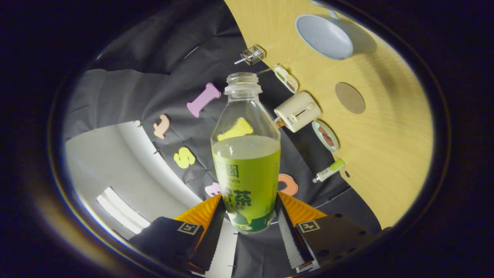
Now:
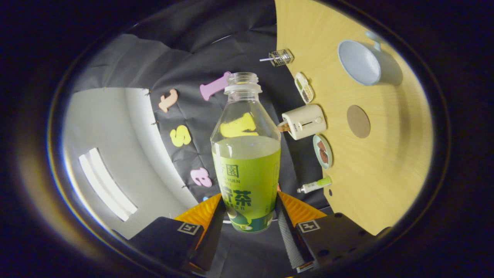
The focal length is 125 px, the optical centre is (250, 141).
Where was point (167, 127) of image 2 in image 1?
[169, 153]
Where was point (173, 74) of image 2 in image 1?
[157, 99]
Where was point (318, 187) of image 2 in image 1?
[333, 171]
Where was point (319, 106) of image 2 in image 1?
[307, 92]
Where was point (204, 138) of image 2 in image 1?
[207, 154]
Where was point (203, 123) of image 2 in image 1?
[201, 140]
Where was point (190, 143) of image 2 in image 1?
[195, 162]
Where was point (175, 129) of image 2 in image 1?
[177, 152]
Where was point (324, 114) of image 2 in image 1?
[315, 99]
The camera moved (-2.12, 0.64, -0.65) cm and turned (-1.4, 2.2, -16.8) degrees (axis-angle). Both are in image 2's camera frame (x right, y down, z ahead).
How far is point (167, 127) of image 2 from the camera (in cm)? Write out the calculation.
Match in image 1: (169, 153)
Lens distortion: too large to triangulate
Depth ≈ 95.9 cm
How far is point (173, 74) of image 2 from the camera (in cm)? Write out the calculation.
Match in image 1: (157, 99)
Lens distortion: too large to triangulate
Depth ≈ 77.8 cm
